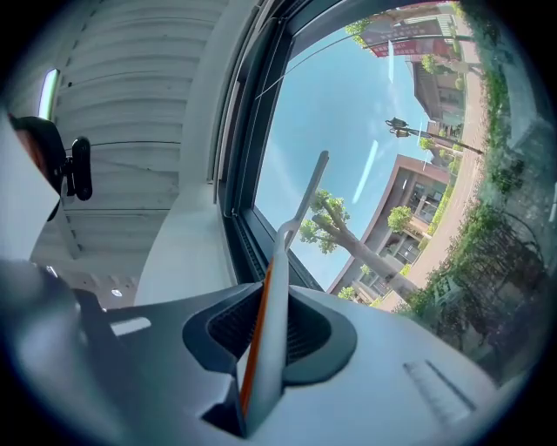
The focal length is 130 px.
[request] please estimate depth for the spot at pixel column 241, row 124
Give it in centimeters. Roughly is fine. Leave out the unit.
[reply] 37
[request] Give me the range from the camera to the spot at pixel column 181, row 280. Give it in centimeters. Roughly is fine. Leave out the unit.
[reply] 26
[request] is the spot at pixel column 208, row 287 more distant from the lens than the spot at pixel column 194, row 223
[reply] Nope.
[request] distance camera the spot at pixel column 209, row 162
Give it in centimeters. Roughly is fine. Leave out the unit.
[reply] 98
[request] Please give distance of the spot at pixel column 208, row 287 from the spot at pixel column 186, row 227. Give it in centimeters. Roughly is fine. Leave out the unit.
[reply] 28
